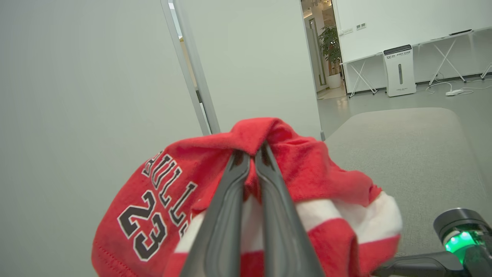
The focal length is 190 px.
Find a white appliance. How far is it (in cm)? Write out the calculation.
Position in the image: (398, 56)
Endpoints: (397, 47), (402, 94)
Size in the image = √((402 − 397)² + (94 − 47)²) = 47 px
Physical size ≈ 66.4 cm
Distance = focal length × physical size / size in the image = 190 × 66.4 / 47 = 268.4 cm
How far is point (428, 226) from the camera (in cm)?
35.7
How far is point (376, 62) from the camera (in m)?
2.96
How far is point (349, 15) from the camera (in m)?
2.96
